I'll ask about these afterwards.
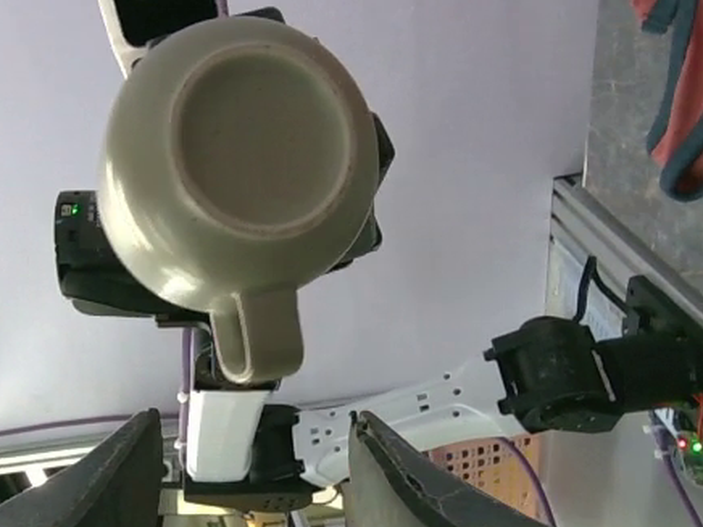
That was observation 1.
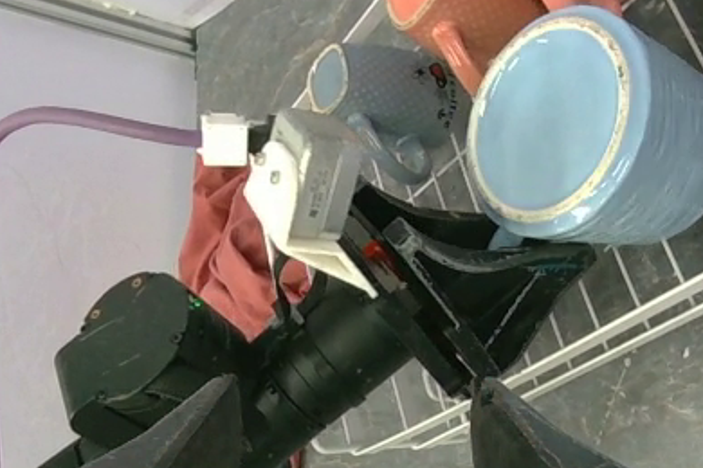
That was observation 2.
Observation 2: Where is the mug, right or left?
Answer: Right
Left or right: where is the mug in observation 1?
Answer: Left
